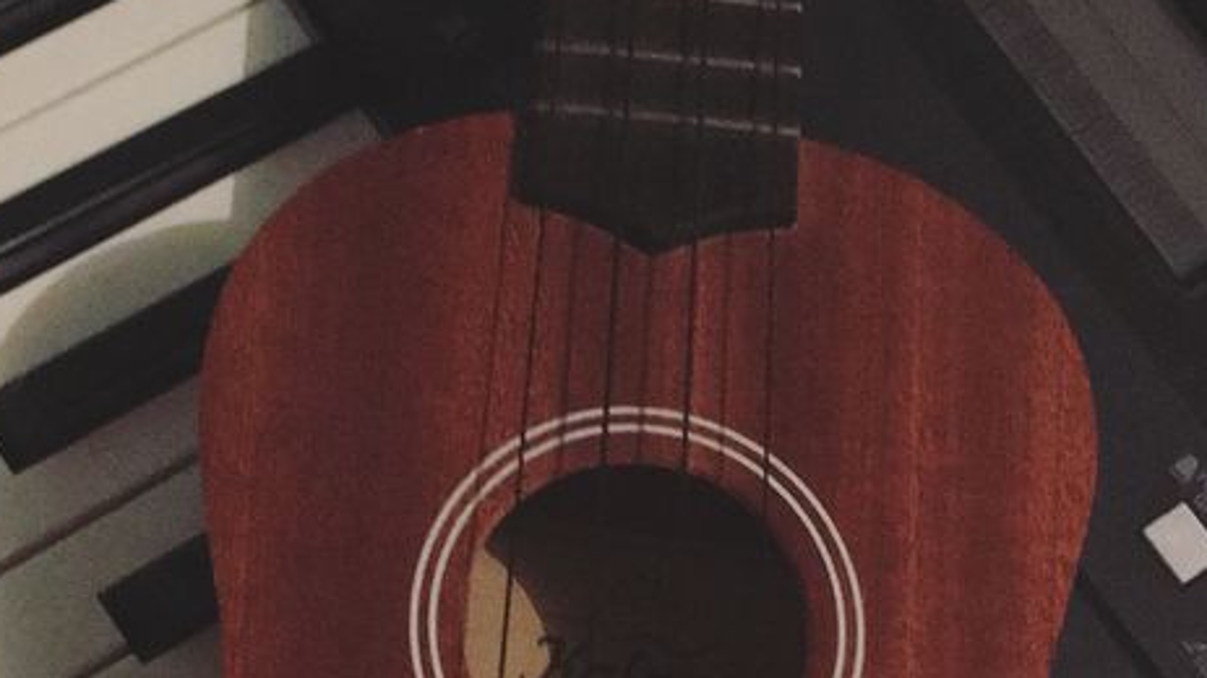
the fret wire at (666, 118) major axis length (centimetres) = 4.0
